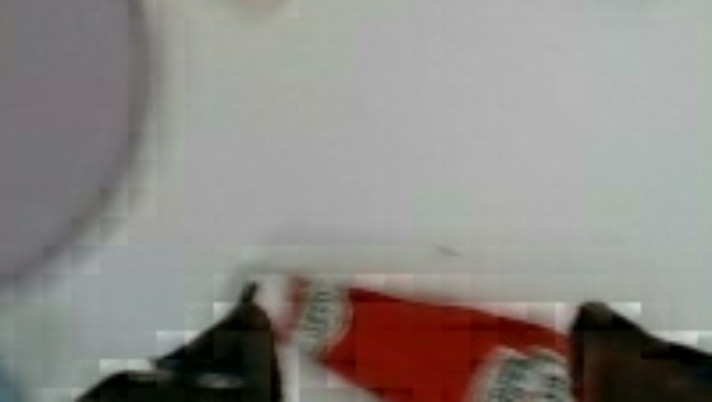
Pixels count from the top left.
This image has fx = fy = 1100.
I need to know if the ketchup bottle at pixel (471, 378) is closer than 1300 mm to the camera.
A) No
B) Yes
B) Yes
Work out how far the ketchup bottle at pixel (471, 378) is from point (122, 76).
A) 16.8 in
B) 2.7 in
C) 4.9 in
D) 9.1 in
D) 9.1 in
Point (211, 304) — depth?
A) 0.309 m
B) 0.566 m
B) 0.566 m
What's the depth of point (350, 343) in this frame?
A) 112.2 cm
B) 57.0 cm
B) 57.0 cm
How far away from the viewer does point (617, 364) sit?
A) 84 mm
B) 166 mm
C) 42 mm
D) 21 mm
B) 166 mm
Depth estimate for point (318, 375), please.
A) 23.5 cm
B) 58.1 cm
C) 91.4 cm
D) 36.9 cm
B) 58.1 cm
